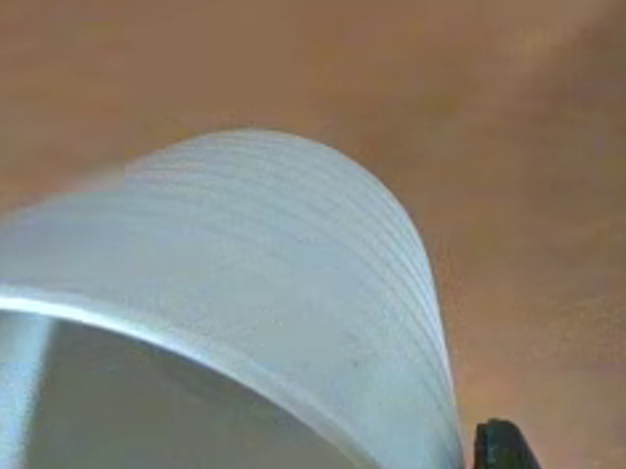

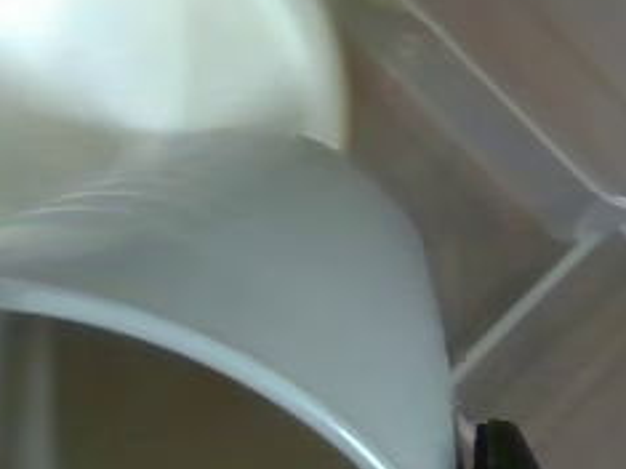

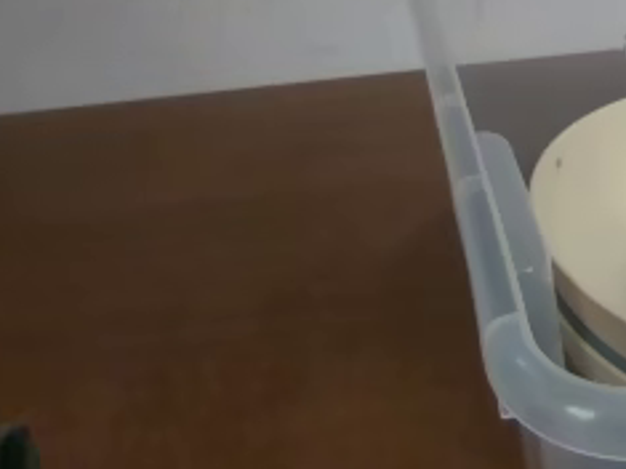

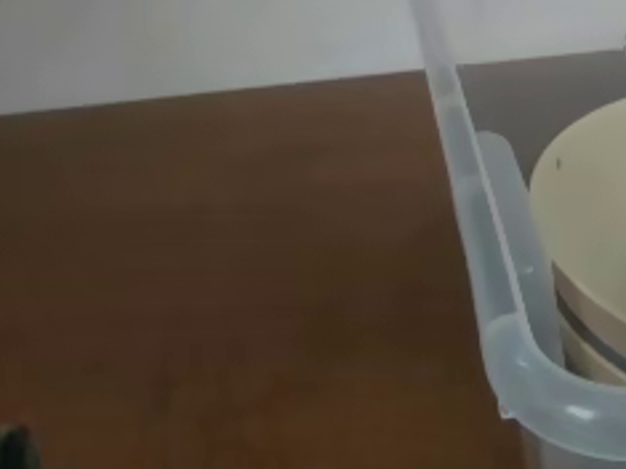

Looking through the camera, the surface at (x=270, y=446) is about 340 mm away.
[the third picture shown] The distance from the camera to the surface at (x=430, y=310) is 389 mm.
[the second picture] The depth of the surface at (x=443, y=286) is 252 mm.
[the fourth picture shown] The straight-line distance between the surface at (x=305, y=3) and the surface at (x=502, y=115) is 242 mm.
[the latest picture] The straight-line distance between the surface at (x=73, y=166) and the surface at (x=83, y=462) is 254 mm.
